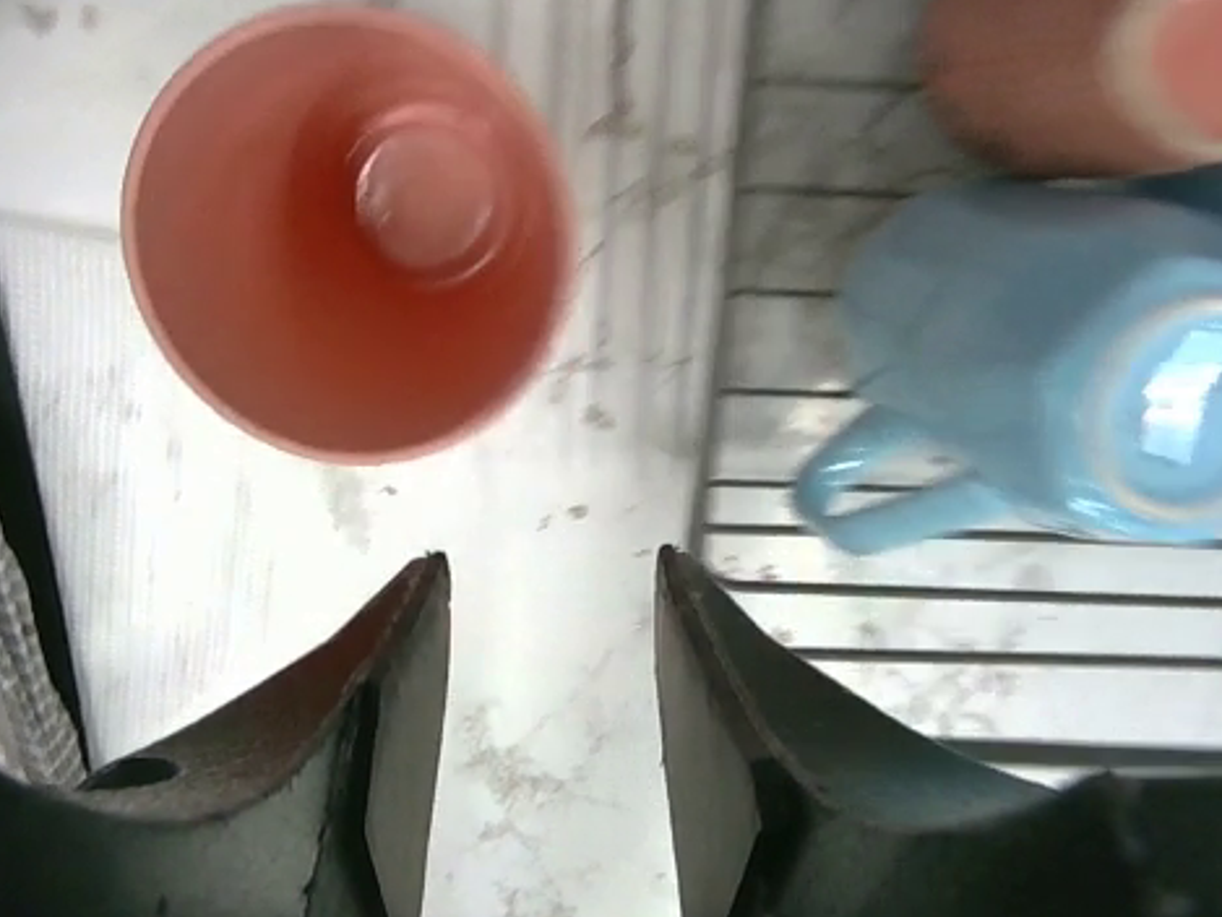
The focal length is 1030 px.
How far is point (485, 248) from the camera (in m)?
0.318
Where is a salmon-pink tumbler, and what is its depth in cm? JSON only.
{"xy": [347, 225], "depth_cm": 31.6}
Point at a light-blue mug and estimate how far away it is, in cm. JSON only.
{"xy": [1106, 352], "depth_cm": 19.7}
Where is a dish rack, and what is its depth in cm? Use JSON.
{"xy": [1053, 655], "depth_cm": 37.0}
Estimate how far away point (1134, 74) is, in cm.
20.2
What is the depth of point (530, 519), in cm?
35.0
